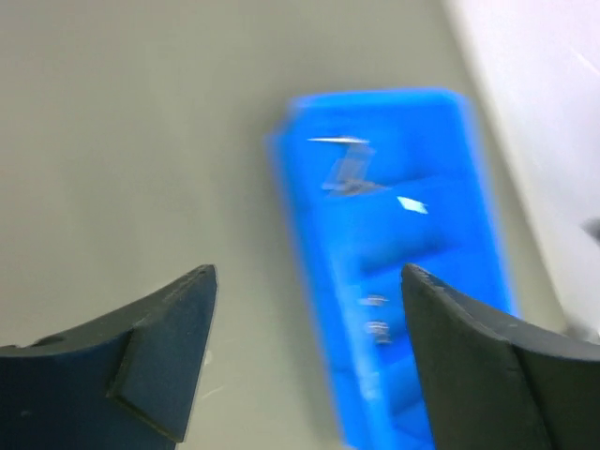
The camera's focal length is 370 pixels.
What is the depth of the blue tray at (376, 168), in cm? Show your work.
Actual span: about 20.8 cm
Edge pixels: (309, 286), (496, 243)
Apparent span = sqrt((496 - 309)^2 + (286 - 243)^2) = 192 px
Depth = focal length * actual span / apparent span = 370 * 20.8 / 192 = 40.1 cm
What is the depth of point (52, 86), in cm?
30.6
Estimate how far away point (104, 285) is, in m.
0.304
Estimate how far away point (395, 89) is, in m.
0.467
